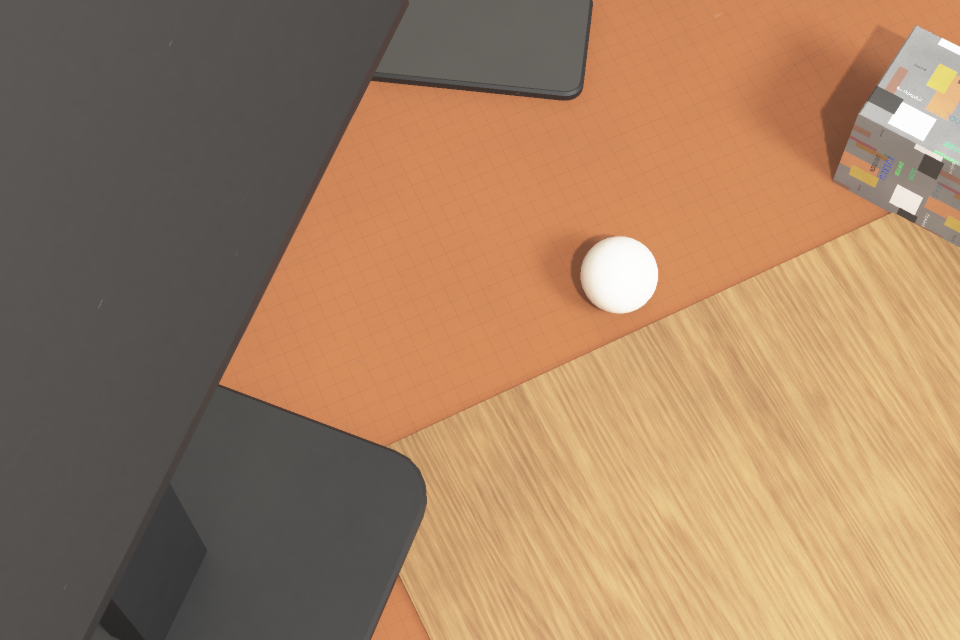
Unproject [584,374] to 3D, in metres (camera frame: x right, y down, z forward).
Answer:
(0.054, 0.028, 0.841)

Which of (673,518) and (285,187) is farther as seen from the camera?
(673,518)

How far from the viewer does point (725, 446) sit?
32.44 inches

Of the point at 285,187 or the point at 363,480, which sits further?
the point at 363,480

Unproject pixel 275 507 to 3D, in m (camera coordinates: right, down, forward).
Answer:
(-0.101, 0.093, 0.802)

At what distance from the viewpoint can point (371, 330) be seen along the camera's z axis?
855mm

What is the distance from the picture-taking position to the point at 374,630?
2.567ft

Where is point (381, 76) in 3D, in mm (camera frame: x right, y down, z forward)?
(-56, -137, 914)

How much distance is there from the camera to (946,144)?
2.681 ft

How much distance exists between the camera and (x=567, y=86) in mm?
908

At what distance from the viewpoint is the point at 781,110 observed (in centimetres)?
91.0

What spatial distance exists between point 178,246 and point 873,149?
412 mm

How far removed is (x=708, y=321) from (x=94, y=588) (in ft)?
1.208

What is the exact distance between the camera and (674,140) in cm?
90.3

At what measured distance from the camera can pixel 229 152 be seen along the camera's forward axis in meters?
0.601

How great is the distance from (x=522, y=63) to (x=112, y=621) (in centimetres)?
38.5

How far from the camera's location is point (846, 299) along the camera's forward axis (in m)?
0.858

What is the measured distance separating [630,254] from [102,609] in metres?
0.329

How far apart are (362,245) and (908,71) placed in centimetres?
30.1

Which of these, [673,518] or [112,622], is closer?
[112,622]

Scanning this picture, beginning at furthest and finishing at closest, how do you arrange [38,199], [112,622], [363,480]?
[363,480]
[112,622]
[38,199]

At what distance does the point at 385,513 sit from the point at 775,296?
0.238 meters

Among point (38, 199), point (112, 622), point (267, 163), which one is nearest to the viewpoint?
point (38, 199)
